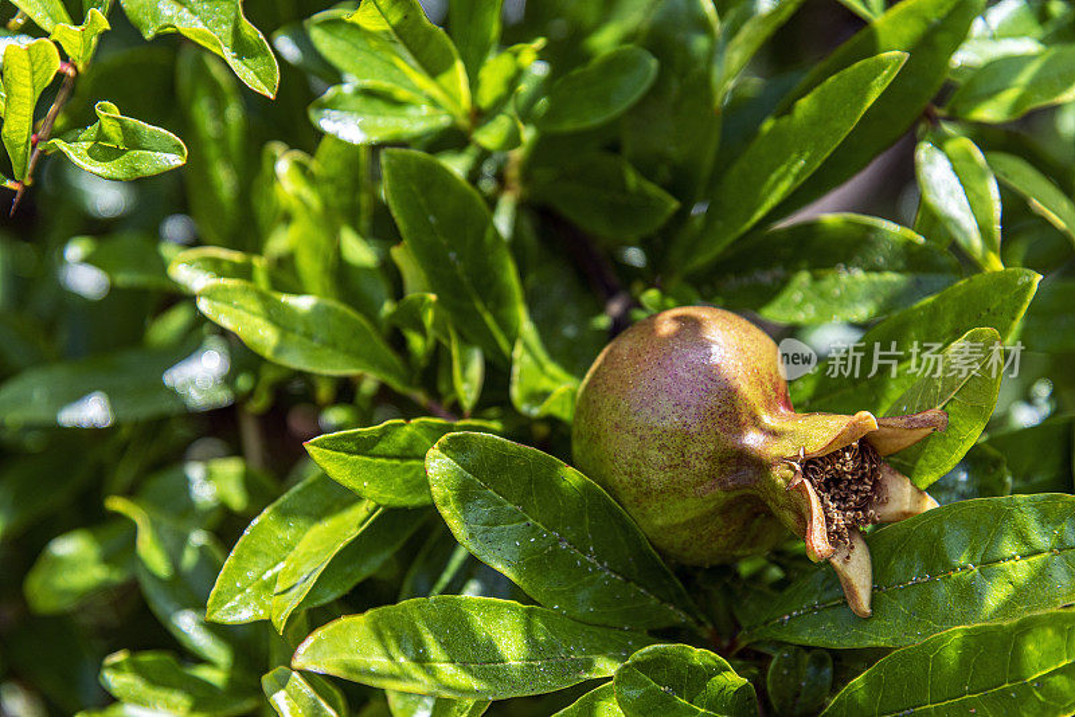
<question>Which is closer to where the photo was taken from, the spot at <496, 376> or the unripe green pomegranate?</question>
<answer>unripe green pomegranate</answer>
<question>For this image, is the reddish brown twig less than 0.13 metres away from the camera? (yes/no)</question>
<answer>no</answer>
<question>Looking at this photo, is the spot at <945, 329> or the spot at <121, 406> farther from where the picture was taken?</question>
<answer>spot at <121, 406></answer>
